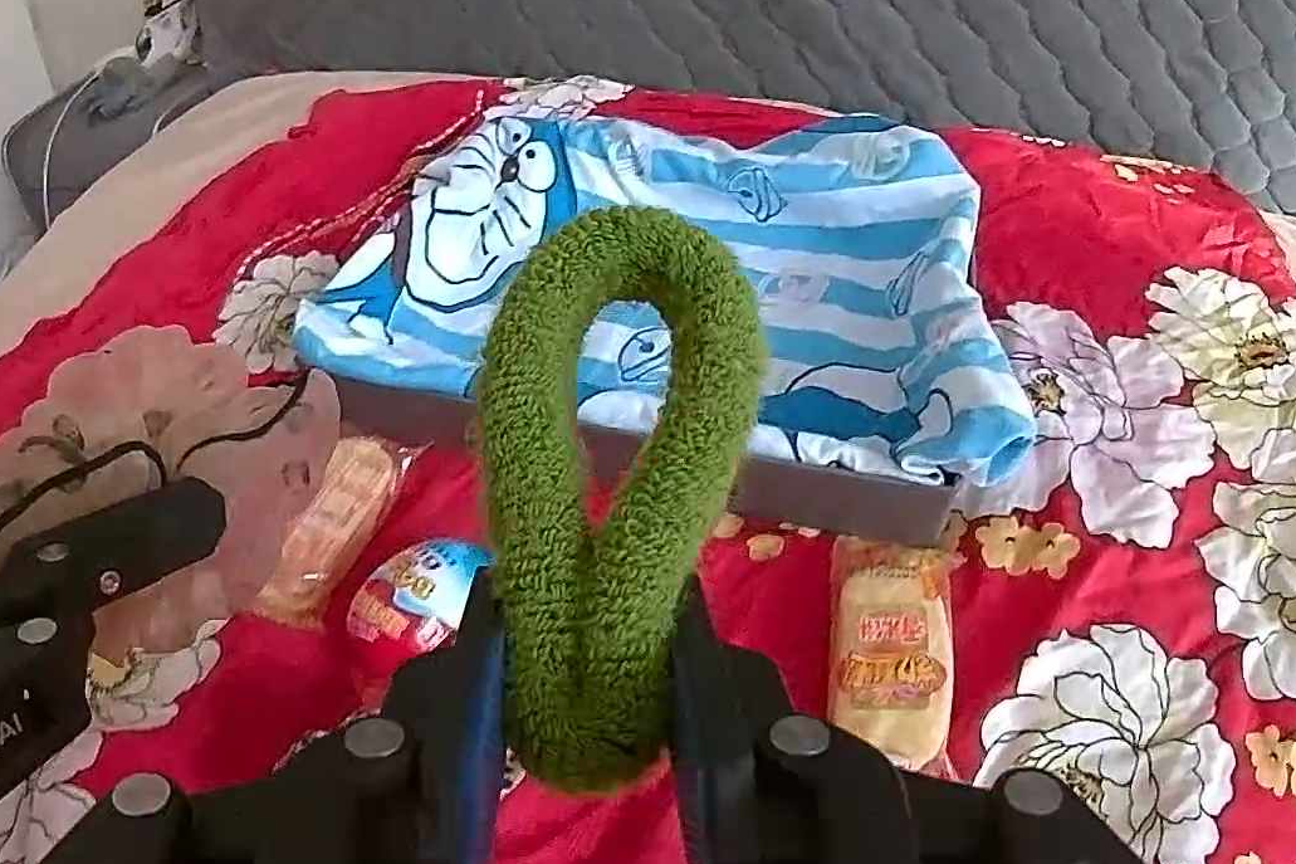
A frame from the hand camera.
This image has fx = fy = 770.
[request] For my lab report, what is the width of the fuzzy green scrunchie at (586,598)? Reply in plain English.
[reply] To grasp the fuzzy green scrunchie at (586,598), the gripper must open about 1.4 inches.
[request] Quick check: how far is the blue striped cartoon cloth at (845,223) from the fuzzy green scrunchie at (586,598)? Reply in plain English.
[reply] The Euclidean distance from the blue striped cartoon cloth at (845,223) to the fuzzy green scrunchie at (586,598) measures 14.3 inches.
